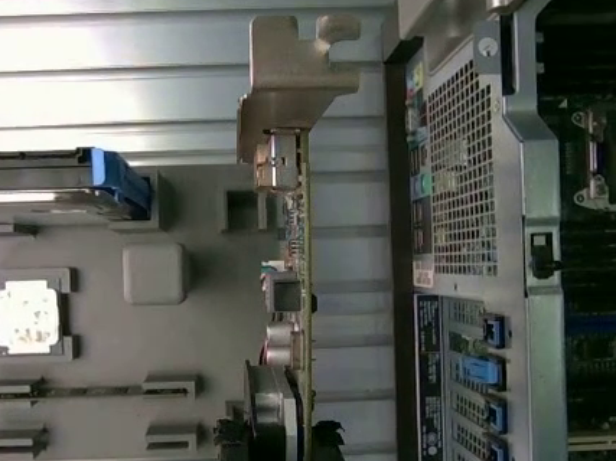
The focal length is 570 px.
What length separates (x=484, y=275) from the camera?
0.969ft

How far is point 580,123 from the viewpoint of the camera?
422mm

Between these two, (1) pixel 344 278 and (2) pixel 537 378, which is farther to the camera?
(1) pixel 344 278

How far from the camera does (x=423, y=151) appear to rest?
1.248 feet

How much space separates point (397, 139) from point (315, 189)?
2.60 inches

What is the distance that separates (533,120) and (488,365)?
0.115 metres

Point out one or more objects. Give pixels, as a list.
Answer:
- gpu (295, 251)

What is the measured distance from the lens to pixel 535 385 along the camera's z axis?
0.252m

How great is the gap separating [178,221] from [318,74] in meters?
0.287

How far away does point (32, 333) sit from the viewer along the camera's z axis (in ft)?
1.195

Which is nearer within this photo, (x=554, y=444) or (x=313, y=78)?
(x=313, y=78)

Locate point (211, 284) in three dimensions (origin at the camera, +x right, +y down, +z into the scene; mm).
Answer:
(-69, 39, 398)

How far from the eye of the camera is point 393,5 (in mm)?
386

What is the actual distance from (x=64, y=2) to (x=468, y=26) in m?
0.277

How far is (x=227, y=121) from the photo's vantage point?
411 millimetres

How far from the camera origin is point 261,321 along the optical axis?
1.315 feet

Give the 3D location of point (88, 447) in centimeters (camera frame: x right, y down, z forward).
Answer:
(-15.5, 15.4, 37.8)
